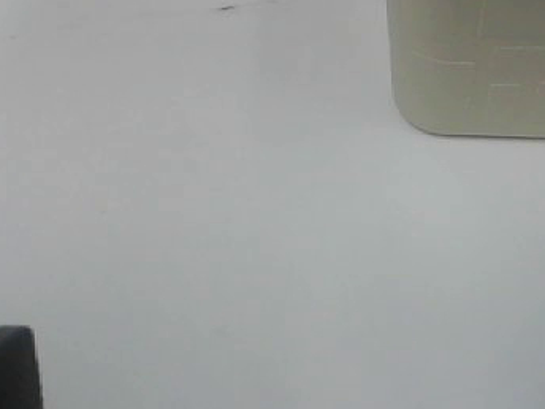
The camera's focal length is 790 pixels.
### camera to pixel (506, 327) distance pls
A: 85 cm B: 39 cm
B

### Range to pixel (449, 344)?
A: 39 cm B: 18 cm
A

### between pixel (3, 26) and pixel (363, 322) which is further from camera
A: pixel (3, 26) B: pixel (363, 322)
A

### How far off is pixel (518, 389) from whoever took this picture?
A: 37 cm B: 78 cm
A

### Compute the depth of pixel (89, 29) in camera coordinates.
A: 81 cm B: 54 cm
B

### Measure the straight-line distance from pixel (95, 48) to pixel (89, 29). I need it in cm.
2 cm

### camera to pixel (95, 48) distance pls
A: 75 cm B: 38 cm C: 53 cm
C

